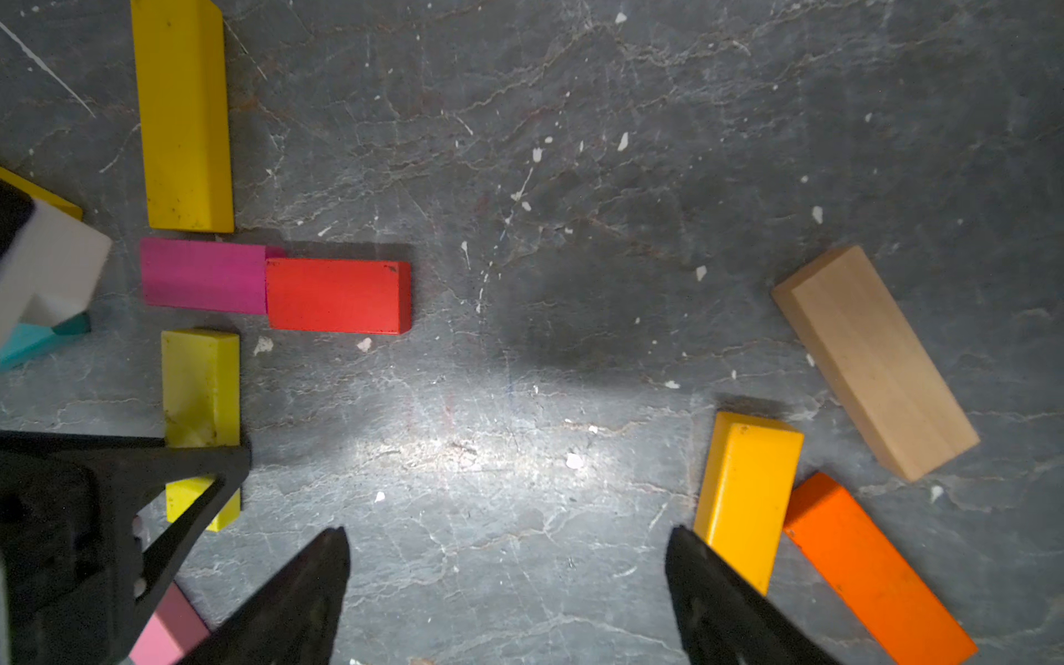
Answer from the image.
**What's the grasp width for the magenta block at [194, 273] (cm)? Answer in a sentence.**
The estimated width of the magenta block at [194, 273] is 3 centimeters.

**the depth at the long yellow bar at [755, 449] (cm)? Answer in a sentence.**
The long yellow bar at [755, 449] sits 15 centimeters from the camera.

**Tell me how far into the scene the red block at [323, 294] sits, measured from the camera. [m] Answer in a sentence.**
The range from the camera to the red block at [323, 294] is 0.16 meters.

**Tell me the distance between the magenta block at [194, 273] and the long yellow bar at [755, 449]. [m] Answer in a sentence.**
As the crow flies, the magenta block at [194, 273] to the long yellow bar at [755, 449] is 0.25 meters.

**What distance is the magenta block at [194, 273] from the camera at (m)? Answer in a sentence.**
The magenta block at [194, 273] is at a depth of 0.16 meters.

